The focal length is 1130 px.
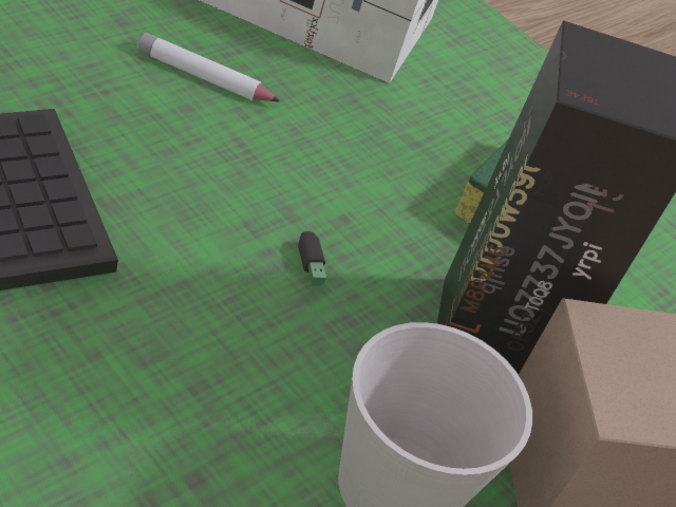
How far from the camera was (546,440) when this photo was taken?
0.558 m

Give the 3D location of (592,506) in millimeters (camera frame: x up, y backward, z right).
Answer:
(-121, -544, 122)

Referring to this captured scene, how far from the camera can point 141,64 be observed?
76.3 cm

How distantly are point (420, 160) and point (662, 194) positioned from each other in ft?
0.841

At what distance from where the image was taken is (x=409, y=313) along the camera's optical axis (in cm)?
66.1

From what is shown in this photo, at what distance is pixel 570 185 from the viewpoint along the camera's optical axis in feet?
1.757

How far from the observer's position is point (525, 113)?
1.908ft

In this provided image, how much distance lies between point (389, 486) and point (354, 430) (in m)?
0.030

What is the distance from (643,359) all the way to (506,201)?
0.101 meters

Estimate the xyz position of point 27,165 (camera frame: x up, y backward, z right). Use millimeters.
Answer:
(51, -645, -178)

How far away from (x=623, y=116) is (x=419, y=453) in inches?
7.92

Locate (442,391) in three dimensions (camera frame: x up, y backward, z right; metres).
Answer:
(-0.069, -0.568, 0.052)

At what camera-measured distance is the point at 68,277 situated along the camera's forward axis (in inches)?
24.05

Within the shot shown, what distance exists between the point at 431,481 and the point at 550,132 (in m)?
0.166

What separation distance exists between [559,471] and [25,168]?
13.31 inches

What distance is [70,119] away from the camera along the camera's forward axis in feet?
2.317

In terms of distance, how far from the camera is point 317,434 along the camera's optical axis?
0.584 m

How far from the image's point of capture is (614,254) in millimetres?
558
